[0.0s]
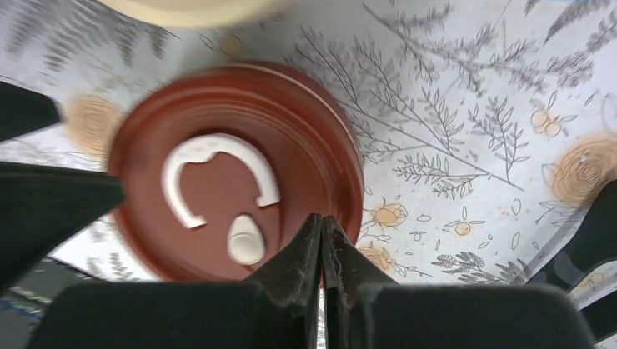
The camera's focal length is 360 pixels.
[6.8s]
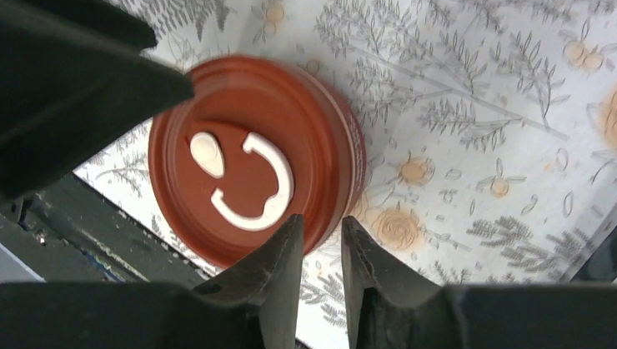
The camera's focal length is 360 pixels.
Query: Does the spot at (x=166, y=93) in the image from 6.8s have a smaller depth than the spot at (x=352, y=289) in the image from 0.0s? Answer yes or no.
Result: no
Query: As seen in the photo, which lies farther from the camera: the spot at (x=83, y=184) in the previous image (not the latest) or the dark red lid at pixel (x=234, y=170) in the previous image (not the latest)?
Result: the dark red lid at pixel (x=234, y=170) in the previous image (not the latest)
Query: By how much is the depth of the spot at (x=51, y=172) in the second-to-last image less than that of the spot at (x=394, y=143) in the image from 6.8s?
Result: 9.9 cm
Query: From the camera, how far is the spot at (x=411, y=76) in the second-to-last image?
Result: about 18.8 cm
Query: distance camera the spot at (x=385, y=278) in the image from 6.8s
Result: about 8.0 cm
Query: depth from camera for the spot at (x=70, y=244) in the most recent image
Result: about 33.8 cm
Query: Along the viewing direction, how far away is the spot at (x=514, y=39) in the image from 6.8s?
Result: about 18.3 cm
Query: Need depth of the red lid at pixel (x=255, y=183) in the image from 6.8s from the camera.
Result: about 17.8 cm
